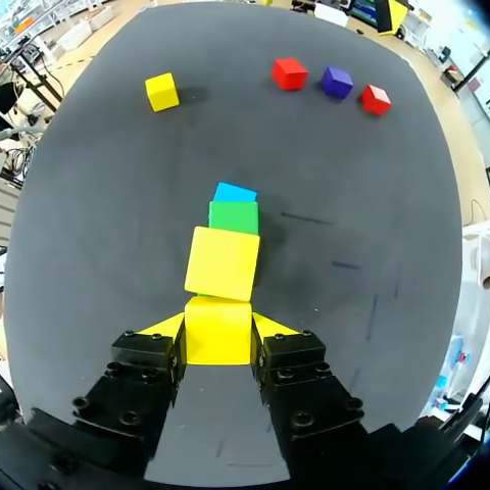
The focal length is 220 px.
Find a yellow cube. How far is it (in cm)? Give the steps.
Position in the image: (223, 255)
Opposite edges: (216, 296), (227, 231)
Apparent size = √((227 - 216)² + (296 - 231)²) = 66 px
True size ≈ 3.0 cm
Distance from the camera = focal length × true size / apparent size = 220 × 3.0 / 66 = 10.0 cm
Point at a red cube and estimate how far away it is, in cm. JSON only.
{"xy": [291, 74], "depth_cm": 18.6}
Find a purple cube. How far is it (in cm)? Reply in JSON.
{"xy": [336, 81], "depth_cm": 18.6}
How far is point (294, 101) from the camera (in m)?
0.21
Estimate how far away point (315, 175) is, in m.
0.20
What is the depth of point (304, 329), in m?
0.17
